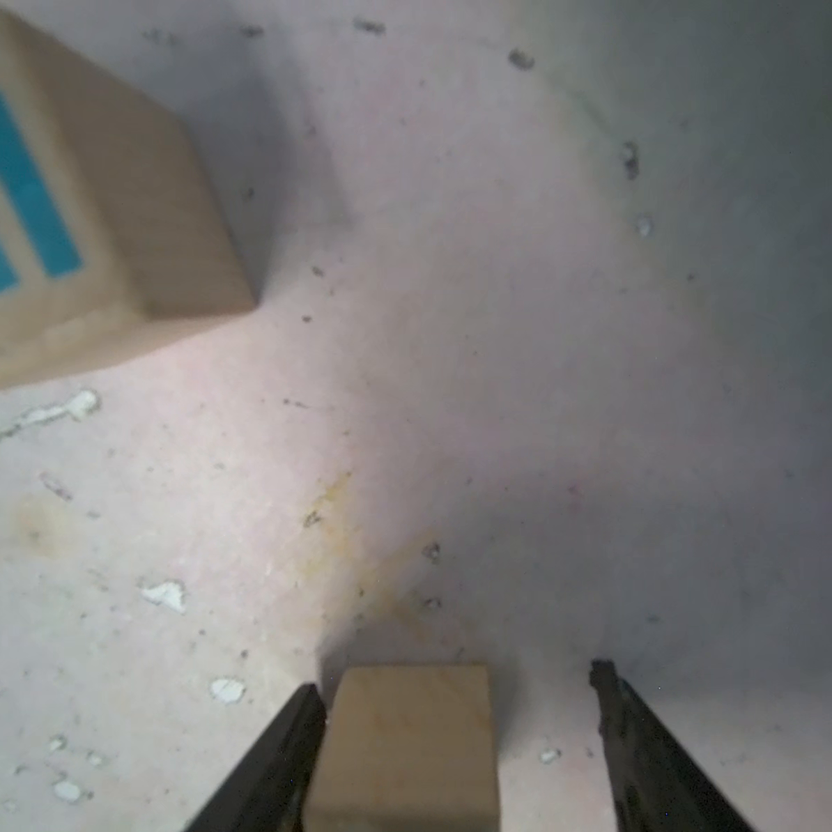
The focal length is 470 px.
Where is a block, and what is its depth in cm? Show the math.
Position in the image: (408, 761)
Edge pixels: (320, 750), (495, 750)
Apparent size = 495 - 320 = 175 px
Actual size ~ 2.9 cm
Distance = focal length * actual size / apparent size = 470 * 2.9 / 175 = 7.8 cm
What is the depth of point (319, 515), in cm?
8.7
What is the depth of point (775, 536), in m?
0.088
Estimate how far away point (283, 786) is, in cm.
7.3
